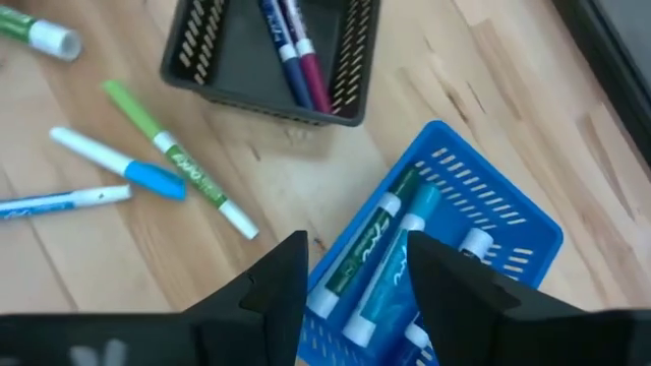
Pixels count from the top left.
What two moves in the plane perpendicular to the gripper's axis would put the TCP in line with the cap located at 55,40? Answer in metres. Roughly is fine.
You'd move 0.17 m to the left and 0.07 m up.

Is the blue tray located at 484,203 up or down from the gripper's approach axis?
You'd move down.

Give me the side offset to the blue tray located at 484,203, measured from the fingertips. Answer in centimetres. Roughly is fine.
10 cm to the right or so.

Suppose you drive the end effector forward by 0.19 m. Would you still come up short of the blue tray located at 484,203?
no

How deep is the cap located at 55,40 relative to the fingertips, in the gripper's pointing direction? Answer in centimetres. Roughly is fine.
About 12 cm along the axis.

